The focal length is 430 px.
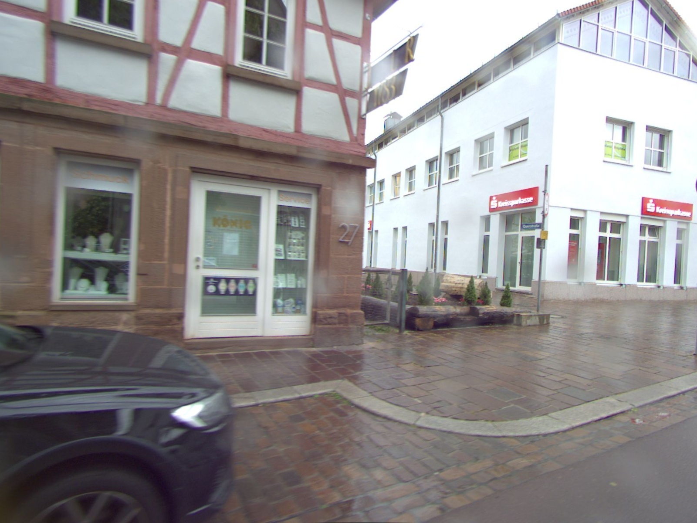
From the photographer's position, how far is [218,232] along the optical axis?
6.21 metres

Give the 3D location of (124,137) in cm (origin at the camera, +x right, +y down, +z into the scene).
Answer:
(-274, -146, 538)

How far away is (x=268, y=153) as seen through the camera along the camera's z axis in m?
6.18

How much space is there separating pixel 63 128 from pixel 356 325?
4.53 m

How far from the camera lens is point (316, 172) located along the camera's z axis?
6518 mm

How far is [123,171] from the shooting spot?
5.59m

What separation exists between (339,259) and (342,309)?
0.74 m

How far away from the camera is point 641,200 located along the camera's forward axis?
652 inches

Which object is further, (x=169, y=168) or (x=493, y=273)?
(x=493, y=273)

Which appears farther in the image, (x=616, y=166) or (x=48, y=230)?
(x=616, y=166)

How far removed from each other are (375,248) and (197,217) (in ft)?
83.8

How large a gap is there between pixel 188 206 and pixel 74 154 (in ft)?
4.54

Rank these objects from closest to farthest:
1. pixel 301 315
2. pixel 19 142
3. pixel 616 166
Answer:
pixel 19 142
pixel 301 315
pixel 616 166

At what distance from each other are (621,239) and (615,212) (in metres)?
1.08

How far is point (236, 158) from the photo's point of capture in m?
5.98

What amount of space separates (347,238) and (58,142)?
3.85 m

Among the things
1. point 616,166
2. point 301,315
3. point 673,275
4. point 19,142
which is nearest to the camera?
point 19,142

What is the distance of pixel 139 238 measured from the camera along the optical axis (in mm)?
5492

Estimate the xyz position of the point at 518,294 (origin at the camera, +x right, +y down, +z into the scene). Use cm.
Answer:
(673, 126, 1667)

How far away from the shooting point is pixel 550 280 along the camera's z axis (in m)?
15.3

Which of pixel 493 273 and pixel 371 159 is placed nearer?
pixel 371 159

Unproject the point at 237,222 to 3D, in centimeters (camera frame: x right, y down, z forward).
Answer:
(-160, -54, 627)

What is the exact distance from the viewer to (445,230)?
21.6m
